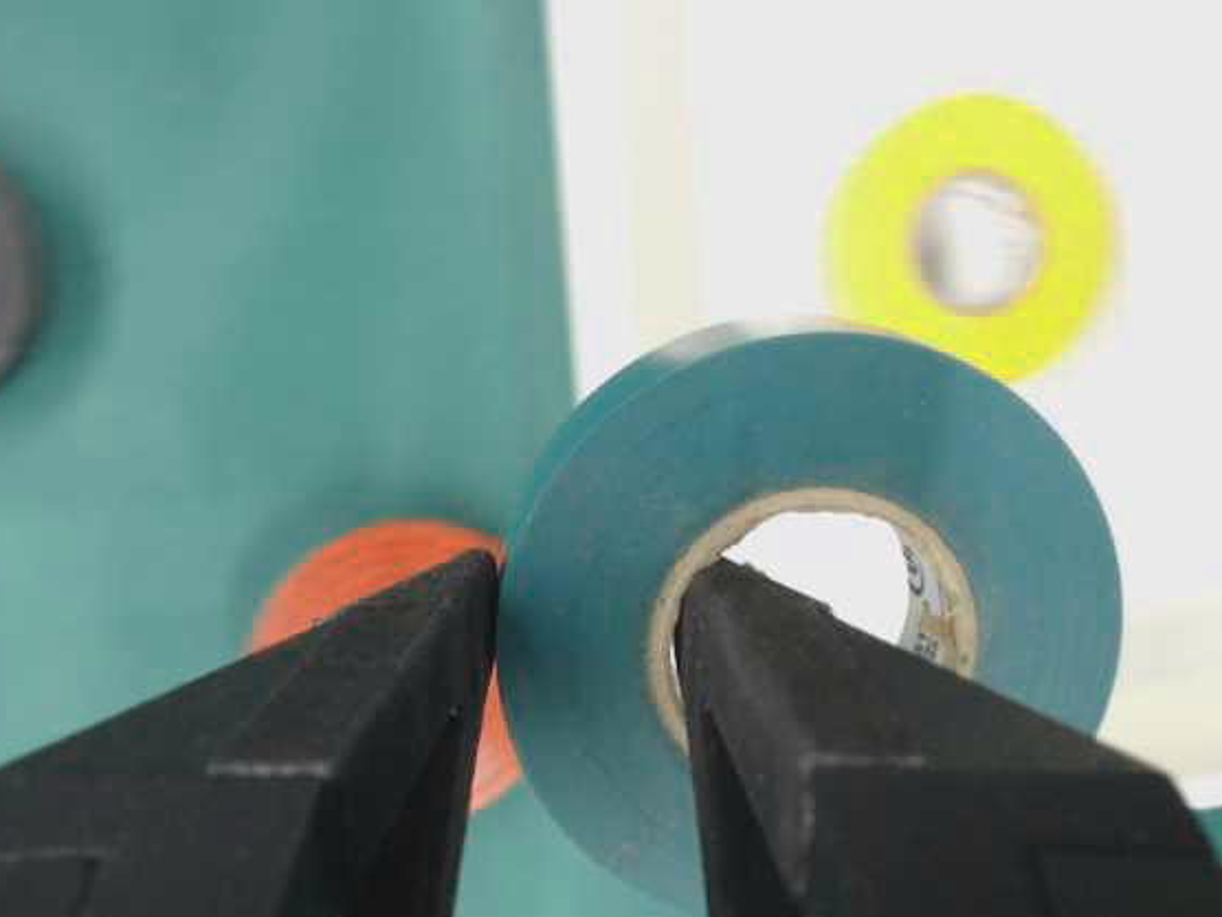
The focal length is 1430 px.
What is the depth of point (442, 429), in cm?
35.6
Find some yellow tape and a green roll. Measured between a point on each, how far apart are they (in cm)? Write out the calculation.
Yellow tape: at (968, 137), depth: about 35.1 cm
Green roll: at (739, 427), depth: about 14.3 cm
Offset across the image: about 11.8 cm
Depth offset = 35.1 - 14.3 = 20.8 cm
Total distance = sqrt(offset across the image^2 + depth offset^2) = sqrt(11.8^2 + 20.8^2) = 23.9 cm
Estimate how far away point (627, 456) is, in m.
0.14
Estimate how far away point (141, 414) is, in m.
0.34
